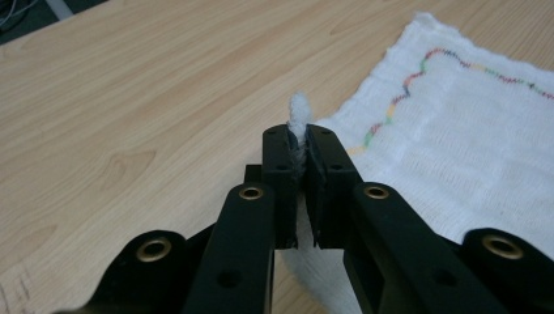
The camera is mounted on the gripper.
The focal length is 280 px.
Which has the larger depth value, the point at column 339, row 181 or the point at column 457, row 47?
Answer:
The point at column 457, row 47
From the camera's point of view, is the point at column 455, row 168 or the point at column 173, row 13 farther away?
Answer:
The point at column 173, row 13
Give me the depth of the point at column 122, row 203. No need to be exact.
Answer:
Roughly 16 cm
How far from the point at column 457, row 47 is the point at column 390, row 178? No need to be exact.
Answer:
Roughly 15 cm
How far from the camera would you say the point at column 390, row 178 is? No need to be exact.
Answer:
Roughly 17 cm
